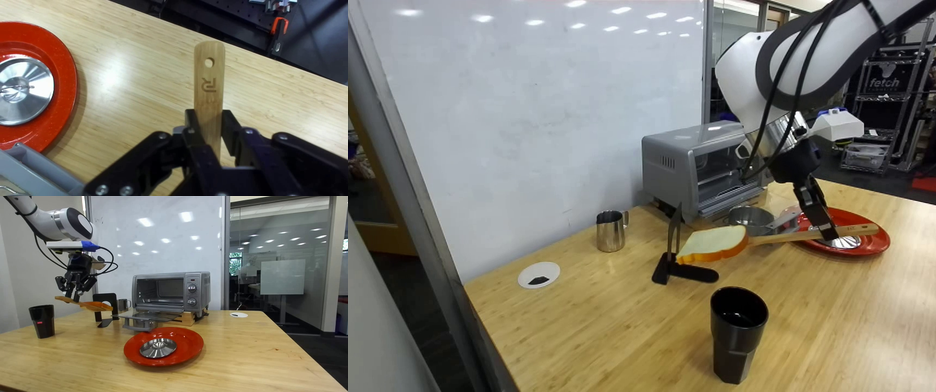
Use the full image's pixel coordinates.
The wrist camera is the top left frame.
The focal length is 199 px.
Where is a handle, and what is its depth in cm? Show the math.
Location: (209, 92)
Endpoints: (193, 101), (222, 101)
Size in the image = 222 - 193 = 29 px
Actual size: about 2.3 cm
Depth = focal length * actual size / size in the image = 199 * 2.3 / 29 = 15.8 cm
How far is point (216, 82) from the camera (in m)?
0.156
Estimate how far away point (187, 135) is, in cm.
12.2
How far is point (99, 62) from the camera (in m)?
0.361
